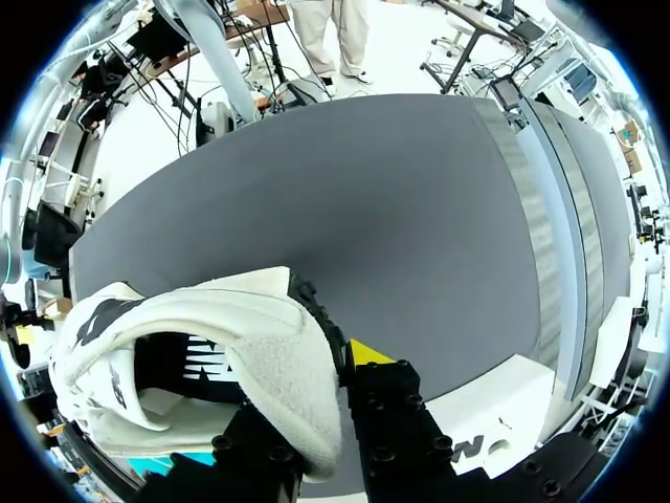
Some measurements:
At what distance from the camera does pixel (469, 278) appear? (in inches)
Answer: 14.7 in
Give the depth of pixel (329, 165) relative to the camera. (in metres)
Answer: 0.391 m
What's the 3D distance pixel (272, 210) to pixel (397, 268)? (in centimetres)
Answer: 24.7 cm
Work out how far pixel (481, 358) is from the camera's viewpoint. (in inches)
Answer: 14.2 in
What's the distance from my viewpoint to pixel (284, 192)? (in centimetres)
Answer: 38.8 cm
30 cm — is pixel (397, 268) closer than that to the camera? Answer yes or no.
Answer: no
